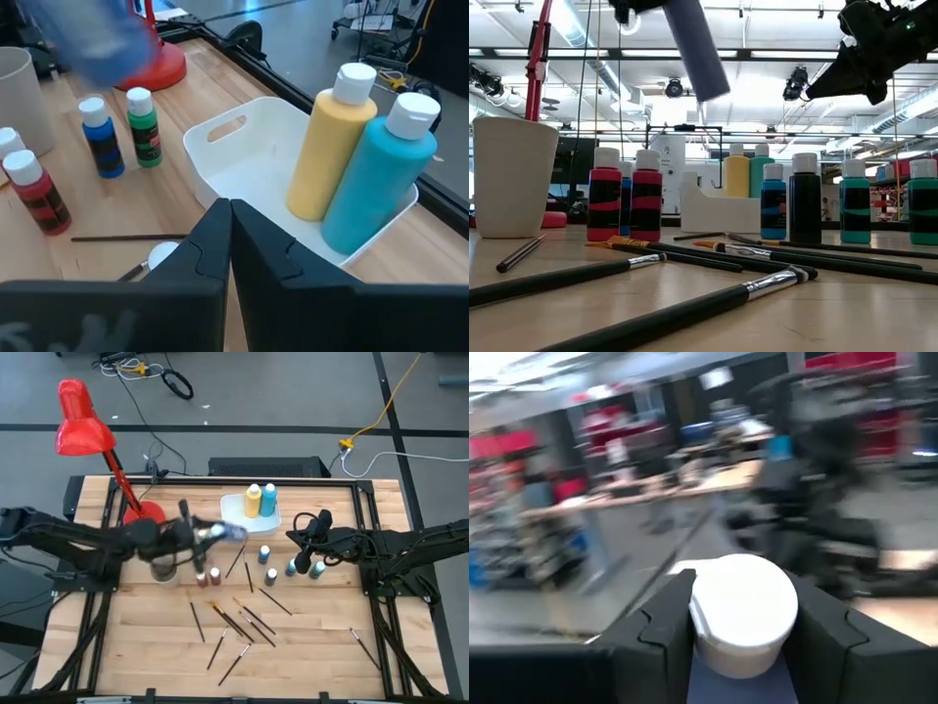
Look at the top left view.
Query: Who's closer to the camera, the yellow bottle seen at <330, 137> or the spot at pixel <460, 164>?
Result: The yellow bottle seen at <330, 137>.
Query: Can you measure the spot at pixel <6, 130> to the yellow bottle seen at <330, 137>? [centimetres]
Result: 30.4 cm.
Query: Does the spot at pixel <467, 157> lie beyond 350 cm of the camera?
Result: No.
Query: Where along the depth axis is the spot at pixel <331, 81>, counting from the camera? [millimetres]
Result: 2219 mm.
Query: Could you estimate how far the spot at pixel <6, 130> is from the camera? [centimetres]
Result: 28.9 cm.
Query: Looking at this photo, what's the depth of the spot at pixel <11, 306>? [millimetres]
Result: 30 mm.
